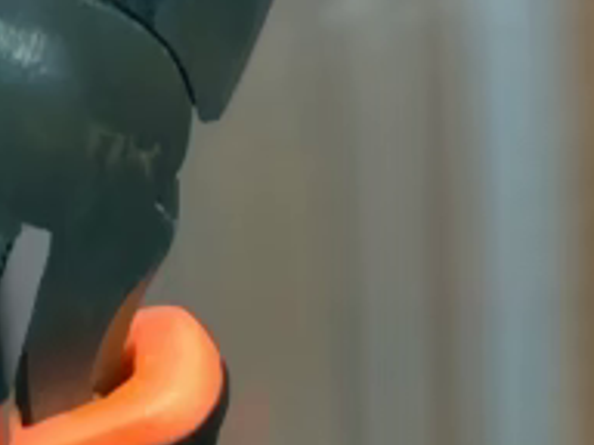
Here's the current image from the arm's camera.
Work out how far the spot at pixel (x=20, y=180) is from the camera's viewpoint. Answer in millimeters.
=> 71 mm.
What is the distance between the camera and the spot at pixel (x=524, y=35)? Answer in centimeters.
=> 23 cm.
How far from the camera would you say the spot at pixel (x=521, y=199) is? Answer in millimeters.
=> 232 mm.
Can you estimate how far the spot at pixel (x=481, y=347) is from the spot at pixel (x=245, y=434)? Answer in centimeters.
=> 6 cm.
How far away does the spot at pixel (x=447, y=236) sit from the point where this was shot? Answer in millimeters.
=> 221 mm.
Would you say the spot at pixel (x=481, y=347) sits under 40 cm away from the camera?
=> Yep.
